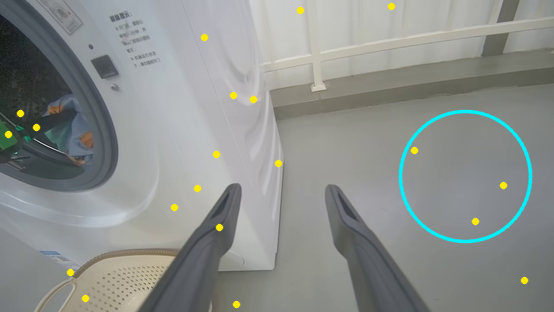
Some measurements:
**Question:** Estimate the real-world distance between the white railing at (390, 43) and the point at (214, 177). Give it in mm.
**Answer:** Roughly 918 millimetres.

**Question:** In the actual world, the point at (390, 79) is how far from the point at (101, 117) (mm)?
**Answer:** Roughly 1029 millimetres.

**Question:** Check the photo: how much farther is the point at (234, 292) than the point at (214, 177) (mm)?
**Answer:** Roughly 154 millimetres.

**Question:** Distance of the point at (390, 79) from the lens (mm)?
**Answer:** Roughly 931 millimetres.

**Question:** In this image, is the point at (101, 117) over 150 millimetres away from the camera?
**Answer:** Yep.

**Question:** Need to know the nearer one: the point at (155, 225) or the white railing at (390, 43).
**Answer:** The point at (155, 225).

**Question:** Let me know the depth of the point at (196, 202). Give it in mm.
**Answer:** Roughly 318 millimetres.

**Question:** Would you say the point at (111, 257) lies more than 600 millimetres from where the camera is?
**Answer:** Nope.

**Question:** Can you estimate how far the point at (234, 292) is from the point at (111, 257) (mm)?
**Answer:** Roughly 261 millimetres.

